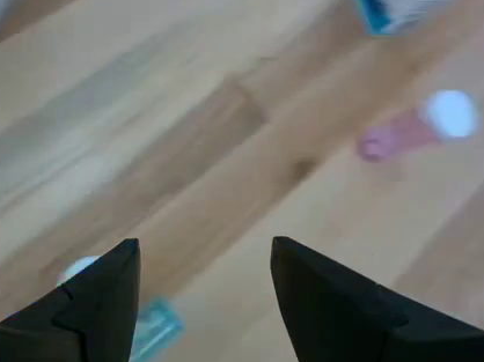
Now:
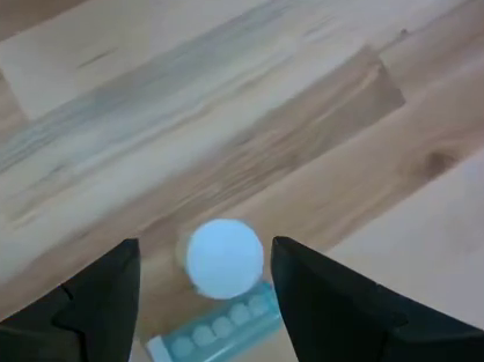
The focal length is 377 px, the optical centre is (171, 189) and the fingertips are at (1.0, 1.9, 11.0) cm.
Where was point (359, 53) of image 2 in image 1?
[223, 83]
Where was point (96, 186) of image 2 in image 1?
out of view
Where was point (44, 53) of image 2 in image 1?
out of view
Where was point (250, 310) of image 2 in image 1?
[149, 324]
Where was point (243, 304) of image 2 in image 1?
[143, 320]
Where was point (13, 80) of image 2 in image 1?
out of view
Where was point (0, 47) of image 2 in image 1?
out of view
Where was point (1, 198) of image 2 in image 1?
out of view
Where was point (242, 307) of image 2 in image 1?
[142, 322]
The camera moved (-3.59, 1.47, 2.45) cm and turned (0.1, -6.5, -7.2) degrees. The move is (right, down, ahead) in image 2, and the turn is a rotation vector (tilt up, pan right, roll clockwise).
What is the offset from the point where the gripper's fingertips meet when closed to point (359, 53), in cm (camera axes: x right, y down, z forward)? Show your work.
Same point in image 1: (223, 83)
Lens distortion: small
Corrected for the turn = (223, 83) rotated by (-0.1, 6.5, 7.2) degrees = (281, 91)
Parallax in x = 281 - 359 = -78 px
Pixels from centre = 281 - 171 = 110 px
Depth = (focal length * move right - pixels from centre * move ahead) / parallax = (377 * (-3.59) - 110 * 2.45) / (-78) = (-1353.43 - 269.5) / (-78) = -1622.93 / (-78) = 20.8 cm
Right of the camera: about 10.5 cm
Down from the camera: about -7.6 cm
Offset = (right, down, depth) - fingertips = (10.5, -7.6, 20.8) - (1.0, 1.9, 11.0) = (9.5, -9.5, 9.8) cm
Would the fingertips close on that exact spot? no
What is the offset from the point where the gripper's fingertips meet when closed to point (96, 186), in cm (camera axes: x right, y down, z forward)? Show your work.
Same point in image 1: out of view, so can't triangulate
Estimated depth: about 18.4 cm
Right of the camera = (x - centre x) * depth / focal length = (96 - 171) * 18.4 / 377 = -3.7 cm
Down from the camera = (y - centre y) * depth / focal length = (186 - 189) * 18.4 / 377 = -0.1 cm
Offset = (right, down, depth) - fingertips = (-3.7, -0.1, 18.4) - (1.0, 1.9, 11.0) = (-4.7, -2.0, 7.4) cm
Would the fingertips close on that exact spot? no
